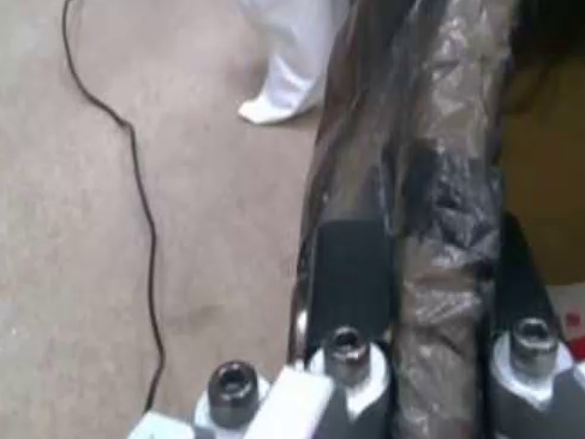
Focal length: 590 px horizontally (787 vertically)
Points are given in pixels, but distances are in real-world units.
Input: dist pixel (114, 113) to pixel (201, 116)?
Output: About 15.0 cm, straight-line.
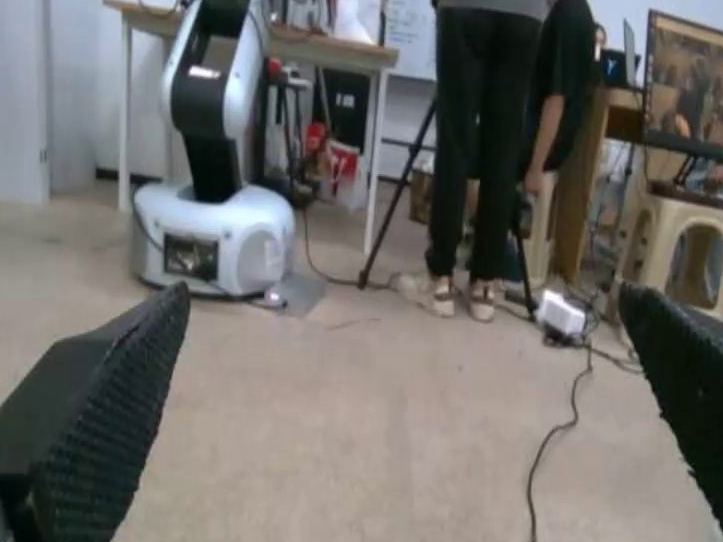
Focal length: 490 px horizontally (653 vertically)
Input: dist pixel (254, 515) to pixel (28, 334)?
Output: About 76.7 cm, straight-line.
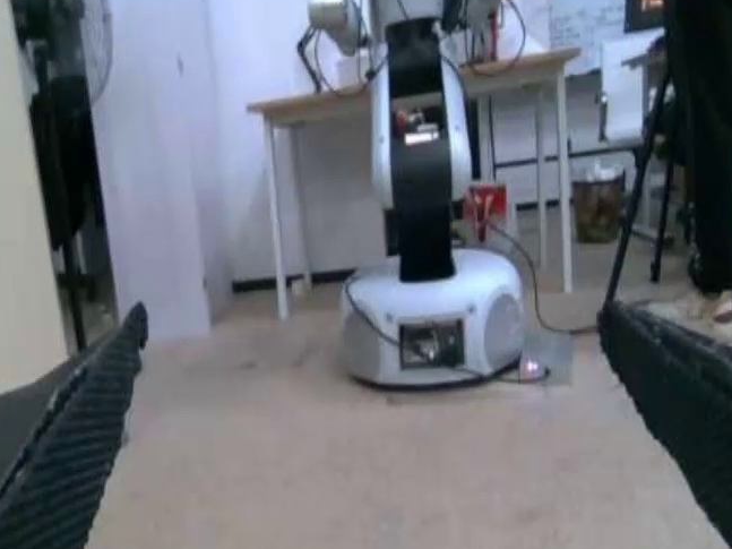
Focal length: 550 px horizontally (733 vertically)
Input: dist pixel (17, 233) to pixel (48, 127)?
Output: About 101.2 cm, straight-line.
